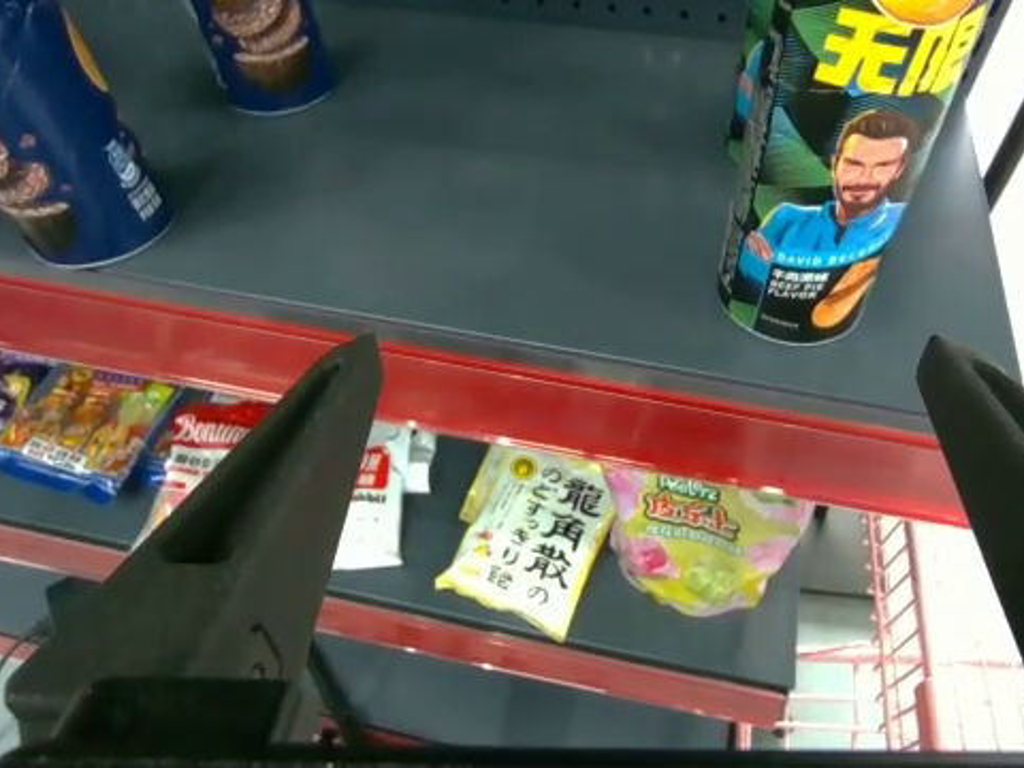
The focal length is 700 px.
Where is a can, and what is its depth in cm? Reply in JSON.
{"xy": [862, 71], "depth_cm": 19.9}
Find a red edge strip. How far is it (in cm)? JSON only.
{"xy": [568, 668], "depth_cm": 64.1}
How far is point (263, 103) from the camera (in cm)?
40.5
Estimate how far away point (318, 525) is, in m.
0.10
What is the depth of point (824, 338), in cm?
29.1
